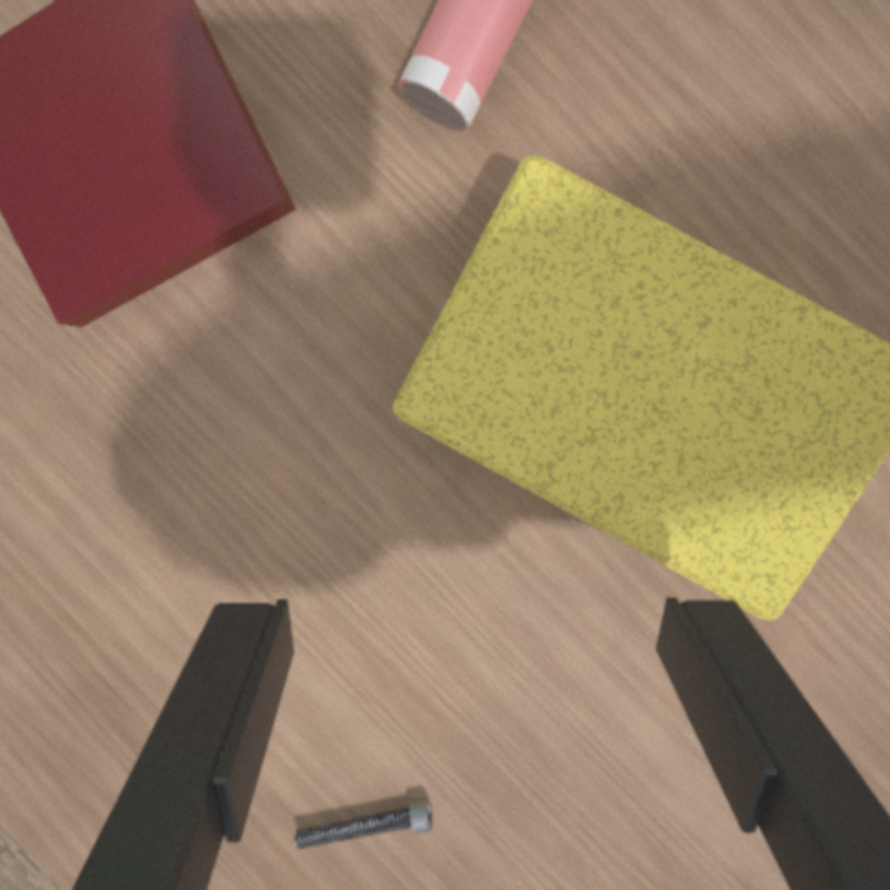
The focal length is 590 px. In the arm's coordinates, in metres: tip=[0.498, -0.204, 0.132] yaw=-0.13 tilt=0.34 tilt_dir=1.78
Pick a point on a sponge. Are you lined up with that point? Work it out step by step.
Sponge: pixel (659, 388)
Going straight down, the gripper lands at: (484, 547)
Offset right in the image ≈ 0.041 m
Offset up in the image ≈ 0.049 m
Image right, in the arm's axes = (cos(yaw), sin(yaw)) = (cos(-0.13), sin(-0.13)) = (0.992, -0.130)
Image up, in the arm's axes = (-sin(yaw), cos(yaw)) = (0.130, 0.992)
Move = offset right · image right + offset up · image up = 0.041 · (0.992, -0.130) + 0.049 · (0.130, 0.992) = (0.047, 0.043) m
Target = tip + move = (0.498, -0.204) + (0.047, 0.043) = (0.545, -0.161) m
Distance to move = √(0.047² + 0.043²) = 0.064 m
Lined up (within 0.02 m)? 0.064 ≥ 0.02, so no
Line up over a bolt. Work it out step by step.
Bolt: pixel (368, 826)
Going straight down, the gripper lands at: (484, 547)
Offset right in the image ≈ -0.035 m
Offset up in the image ≈ -0.087 m
Image right, in the arm's axes = (cos(yaw), sin(yaw)) = (cos(-0.13), sin(-0.13)) = (0.992, -0.130)
Image up, in the arm's axes = (-sin(yaw), cos(yaw)) = (0.130, 0.992)
Move = offset right · image right + offset up · image up = -0.035 · (0.992, -0.130) + (-0.087) · (0.130, 0.992) = (-0.046, -0.082) m
Target = tip + move = (0.498, -0.204) + (-0.046, -0.082) = (0.452, -0.286) m
Distance to move = √((-0.046)² + (-0.082)²) = 0.094 m
Lined up to begin with (within 0.02 m)? 0.094 ≥ 0.02, so no
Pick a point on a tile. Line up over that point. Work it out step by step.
Tile: pixel (114, 147)
Going straight down, the gripper lands at: (484, 547)
Offset right in the image ≈ -0.105 m
Offset up in the image ≈ 0.114 m
Image right, in the arm's axes = (cos(yaw), sin(yaw)) = (cos(-0.13), sin(-0.13)) = (0.992, -0.130)
Image up, in the arm's axes = (-sin(yaw), cos(yaw)) = (0.130, 0.992)
Move = offset right · image right + offset up · image up = -0.105 · (0.992, -0.130) + 0.114 · (0.130, 0.992) = (-0.089, 0.127) m
Target = tip + move = (0.498, -0.204) + (-0.089, 0.127) = (0.409, -0.077) m
Distance to move = √((-0.089)² + 0.127²) = 0.155 m
Lined up to begin with (within 0.02 m)? 0.155 ≥ 0.02, so no
